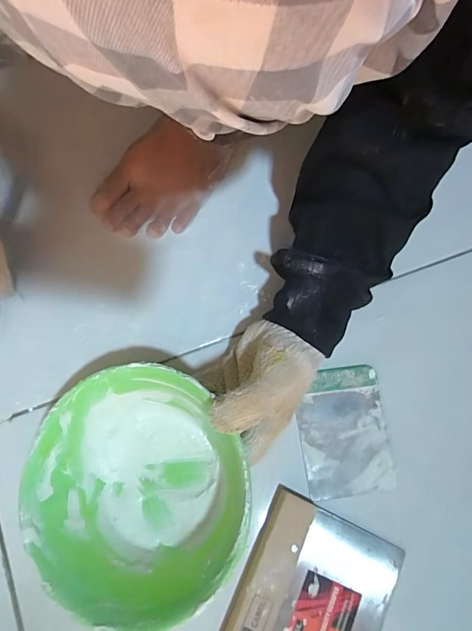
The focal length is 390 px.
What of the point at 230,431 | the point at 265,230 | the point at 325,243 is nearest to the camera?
the point at 230,431

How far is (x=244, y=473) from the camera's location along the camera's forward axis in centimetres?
24.6

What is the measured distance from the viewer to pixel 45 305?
37.1 cm

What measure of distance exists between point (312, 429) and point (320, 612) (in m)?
0.142

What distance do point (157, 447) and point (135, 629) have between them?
0.394 ft

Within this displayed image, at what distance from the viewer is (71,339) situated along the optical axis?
1.191 ft

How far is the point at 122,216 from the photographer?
1.235ft

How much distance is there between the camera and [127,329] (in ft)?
1.205

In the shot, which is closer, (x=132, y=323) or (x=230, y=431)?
(x=230, y=431)

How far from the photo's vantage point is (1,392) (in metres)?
0.342

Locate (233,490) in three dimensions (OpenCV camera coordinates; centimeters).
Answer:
(-0.2, 12.0, 26.3)

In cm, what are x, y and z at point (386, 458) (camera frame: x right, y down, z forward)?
(13.4, 12.7, 34.6)

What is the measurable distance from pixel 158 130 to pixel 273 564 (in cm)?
39.0

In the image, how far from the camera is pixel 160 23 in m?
0.087

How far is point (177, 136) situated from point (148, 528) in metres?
0.346

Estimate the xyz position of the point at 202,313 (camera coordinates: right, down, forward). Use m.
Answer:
(-0.032, -0.002, 0.369)

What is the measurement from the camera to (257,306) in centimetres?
37.7

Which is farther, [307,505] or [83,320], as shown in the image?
[83,320]

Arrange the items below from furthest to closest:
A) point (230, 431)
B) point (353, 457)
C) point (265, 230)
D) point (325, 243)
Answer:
point (265, 230)
point (353, 457)
point (325, 243)
point (230, 431)

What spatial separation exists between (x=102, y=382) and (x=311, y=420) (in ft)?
0.611

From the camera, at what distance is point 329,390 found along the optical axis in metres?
0.357

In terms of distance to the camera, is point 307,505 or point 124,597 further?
point 307,505

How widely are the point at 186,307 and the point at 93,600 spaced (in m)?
0.236
